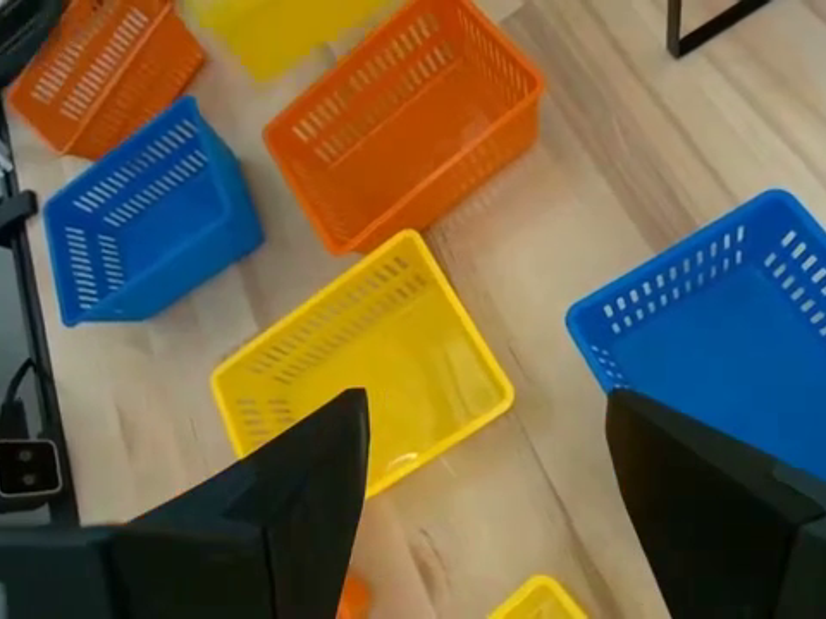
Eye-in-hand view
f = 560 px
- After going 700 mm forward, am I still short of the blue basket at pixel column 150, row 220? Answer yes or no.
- no
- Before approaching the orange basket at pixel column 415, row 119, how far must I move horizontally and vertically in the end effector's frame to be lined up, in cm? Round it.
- left: 3 cm; up: 5 cm
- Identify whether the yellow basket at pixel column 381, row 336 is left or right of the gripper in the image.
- left
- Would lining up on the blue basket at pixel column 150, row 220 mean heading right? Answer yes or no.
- no
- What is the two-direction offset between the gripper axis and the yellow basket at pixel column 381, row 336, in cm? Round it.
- left: 5 cm; down: 8 cm
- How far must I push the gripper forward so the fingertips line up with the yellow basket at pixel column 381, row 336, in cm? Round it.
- 23 cm
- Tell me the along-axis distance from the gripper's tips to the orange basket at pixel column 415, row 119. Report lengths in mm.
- 317 mm
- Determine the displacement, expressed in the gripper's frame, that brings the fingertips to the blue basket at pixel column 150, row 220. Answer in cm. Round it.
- left: 25 cm; down: 3 cm; forward: 36 cm
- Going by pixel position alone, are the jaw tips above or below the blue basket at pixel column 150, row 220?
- below
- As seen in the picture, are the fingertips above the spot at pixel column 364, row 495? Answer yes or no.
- yes
